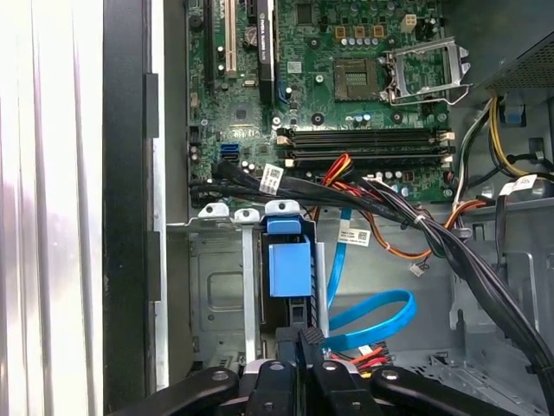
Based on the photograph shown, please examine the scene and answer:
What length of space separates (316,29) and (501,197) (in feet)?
0.724

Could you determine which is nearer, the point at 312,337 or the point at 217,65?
the point at 312,337

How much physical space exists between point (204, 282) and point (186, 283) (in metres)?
0.021

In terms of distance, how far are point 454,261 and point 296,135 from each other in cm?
16.3

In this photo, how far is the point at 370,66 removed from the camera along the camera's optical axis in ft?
1.060

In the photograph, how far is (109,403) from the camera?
0.482 feet

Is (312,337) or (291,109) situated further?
(291,109)

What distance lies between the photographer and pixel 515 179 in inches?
12.71

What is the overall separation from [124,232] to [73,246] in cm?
21.4

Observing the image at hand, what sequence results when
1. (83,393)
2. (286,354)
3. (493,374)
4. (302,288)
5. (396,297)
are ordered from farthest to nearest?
1. (83,393)
2. (493,374)
3. (396,297)
4. (302,288)
5. (286,354)

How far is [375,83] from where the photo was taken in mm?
321

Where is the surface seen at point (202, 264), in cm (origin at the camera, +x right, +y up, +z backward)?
(-6.7, -4.9, -32.0)

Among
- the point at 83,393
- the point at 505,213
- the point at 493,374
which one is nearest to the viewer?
the point at 505,213

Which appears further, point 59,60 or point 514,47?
point 59,60

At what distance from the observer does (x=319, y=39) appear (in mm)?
326

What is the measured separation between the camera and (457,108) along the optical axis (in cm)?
33.4

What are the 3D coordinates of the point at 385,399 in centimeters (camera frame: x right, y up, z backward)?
(3.2, -5.5, -10.0)

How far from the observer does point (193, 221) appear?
17.5 cm

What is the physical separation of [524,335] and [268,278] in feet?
0.506

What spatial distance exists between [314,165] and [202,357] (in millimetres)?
201

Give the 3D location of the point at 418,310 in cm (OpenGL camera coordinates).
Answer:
(13.6, -9.4, -32.5)

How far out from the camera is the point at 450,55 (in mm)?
304

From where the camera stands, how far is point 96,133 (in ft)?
1.088
